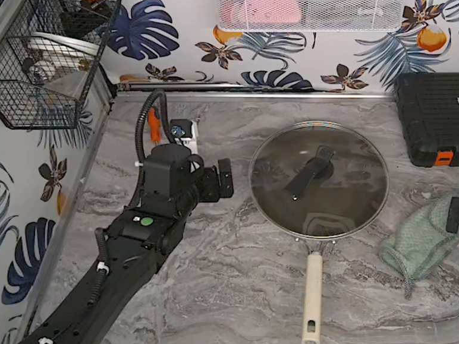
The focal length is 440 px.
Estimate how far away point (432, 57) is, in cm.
117.6
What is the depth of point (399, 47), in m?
1.15
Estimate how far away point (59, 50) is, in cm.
81.0
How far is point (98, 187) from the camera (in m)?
1.05
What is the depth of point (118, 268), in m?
0.53
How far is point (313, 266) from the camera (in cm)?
83.3
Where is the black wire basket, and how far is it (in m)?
(47, 36), 0.805 m
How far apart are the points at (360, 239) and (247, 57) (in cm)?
56.0
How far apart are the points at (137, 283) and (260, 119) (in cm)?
69.6
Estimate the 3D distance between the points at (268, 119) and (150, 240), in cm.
65.7
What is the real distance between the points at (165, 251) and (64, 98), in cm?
34.4
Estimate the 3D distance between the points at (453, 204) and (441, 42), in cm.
52.0
